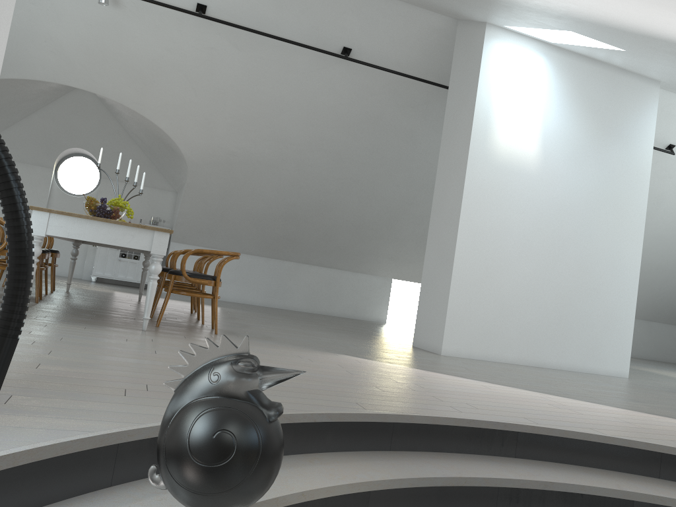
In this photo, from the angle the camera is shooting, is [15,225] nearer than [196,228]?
Yes

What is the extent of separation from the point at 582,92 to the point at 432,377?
15.1 feet

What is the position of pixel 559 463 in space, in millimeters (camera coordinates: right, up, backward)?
(1159, -1188, -3061)

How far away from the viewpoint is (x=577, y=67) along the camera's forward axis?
7.17 m

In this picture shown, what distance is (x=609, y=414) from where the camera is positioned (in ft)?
12.7

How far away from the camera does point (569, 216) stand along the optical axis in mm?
7051

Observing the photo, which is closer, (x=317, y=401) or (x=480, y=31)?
(x=317, y=401)

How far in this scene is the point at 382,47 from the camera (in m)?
7.68

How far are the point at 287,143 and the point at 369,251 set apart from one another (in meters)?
3.10

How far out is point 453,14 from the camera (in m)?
6.96

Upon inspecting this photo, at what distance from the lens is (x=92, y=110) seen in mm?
9747

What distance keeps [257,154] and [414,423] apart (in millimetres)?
6690

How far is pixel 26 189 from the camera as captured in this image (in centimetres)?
1033

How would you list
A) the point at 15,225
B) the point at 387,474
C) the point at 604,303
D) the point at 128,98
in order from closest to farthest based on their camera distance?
the point at 15,225 < the point at 387,474 < the point at 604,303 < the point at 128,98

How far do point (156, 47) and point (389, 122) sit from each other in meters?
3.38

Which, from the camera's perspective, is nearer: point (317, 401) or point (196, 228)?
point (317, 401)

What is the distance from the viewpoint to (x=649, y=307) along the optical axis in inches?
532

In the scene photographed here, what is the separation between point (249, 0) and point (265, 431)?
6.54 meters

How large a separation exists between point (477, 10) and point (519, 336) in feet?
11.9

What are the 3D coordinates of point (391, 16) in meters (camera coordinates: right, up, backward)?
(0.67, 2.76, -7.34)

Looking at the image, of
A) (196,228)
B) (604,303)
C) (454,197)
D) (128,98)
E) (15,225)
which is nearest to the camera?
(15,225)

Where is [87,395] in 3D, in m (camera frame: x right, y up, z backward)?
(-0.96, -0.61, -2.25)

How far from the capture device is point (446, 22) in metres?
7.46
